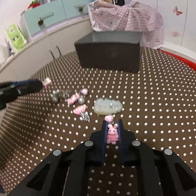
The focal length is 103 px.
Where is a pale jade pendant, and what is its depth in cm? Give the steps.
Location: (107, 106)
Opposite edges: (93, 106), (122, 108)
Span in pixels = sqrt((122 - 93)^2 + (108 - 106)^2) = 29 px
Real span ≈ 4.4 cm
Depth = focal length * real span / span in pixels = 103 * 4.4 / 29 = 15.6 cm
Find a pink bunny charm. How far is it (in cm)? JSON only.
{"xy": [112, 133], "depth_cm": 11.6}
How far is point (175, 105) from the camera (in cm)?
14.9
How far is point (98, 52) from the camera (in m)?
0.195
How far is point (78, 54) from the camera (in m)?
0.213
